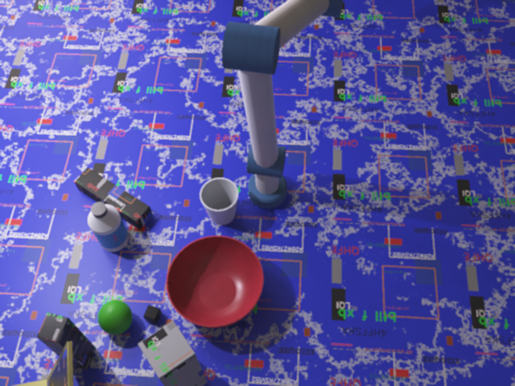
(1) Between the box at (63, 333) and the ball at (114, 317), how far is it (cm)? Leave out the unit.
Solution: 14
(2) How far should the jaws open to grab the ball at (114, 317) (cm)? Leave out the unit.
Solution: 6
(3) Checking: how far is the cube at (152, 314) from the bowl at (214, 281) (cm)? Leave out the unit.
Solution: 14
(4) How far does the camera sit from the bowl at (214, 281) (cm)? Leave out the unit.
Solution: 125
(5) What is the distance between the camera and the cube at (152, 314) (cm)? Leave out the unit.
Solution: 119
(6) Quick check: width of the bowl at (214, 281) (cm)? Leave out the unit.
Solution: 19
